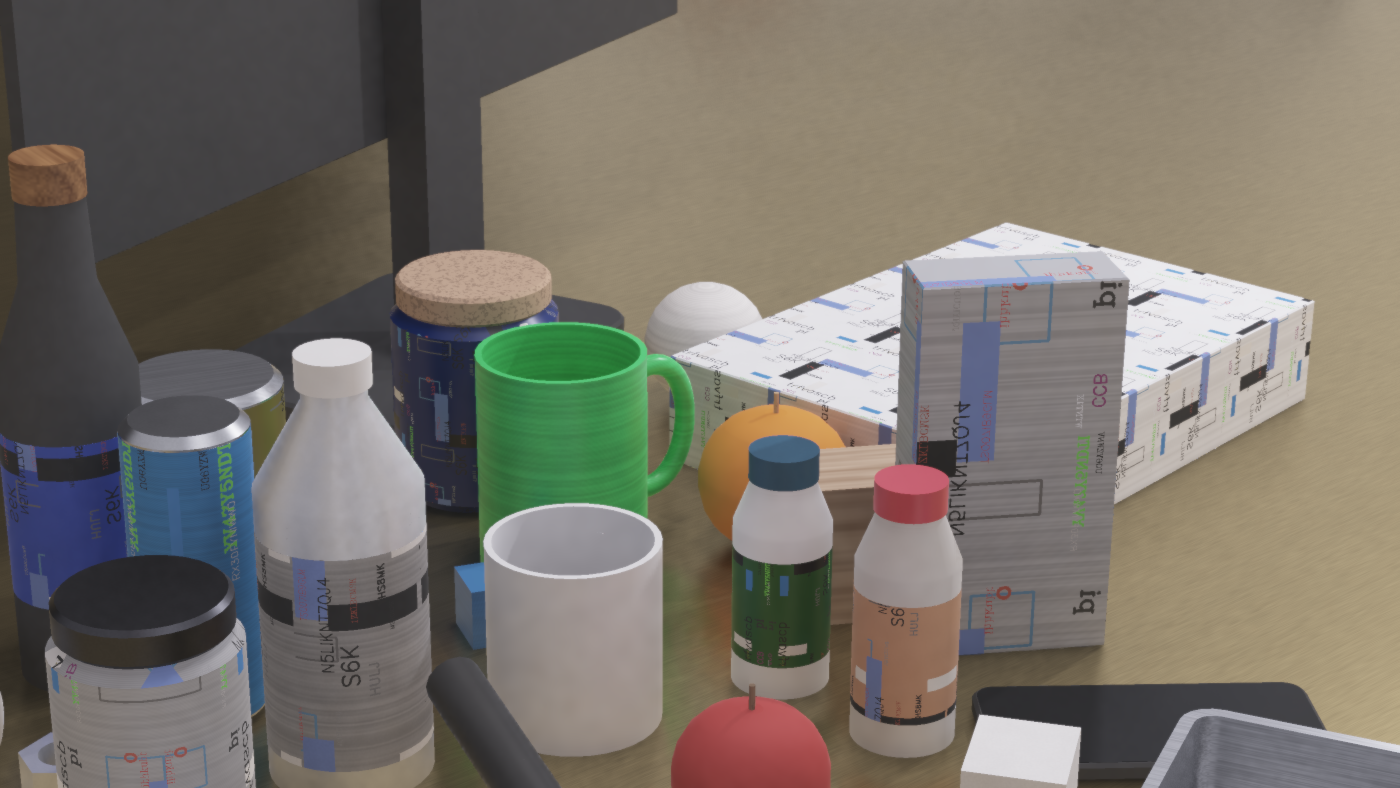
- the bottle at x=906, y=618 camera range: 1.05 metres
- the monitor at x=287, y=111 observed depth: 1.33 metres
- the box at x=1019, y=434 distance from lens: 1.12 metres
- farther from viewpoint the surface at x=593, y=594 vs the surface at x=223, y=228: The surface at x=223, y=228
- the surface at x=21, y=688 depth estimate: 1.12 metres
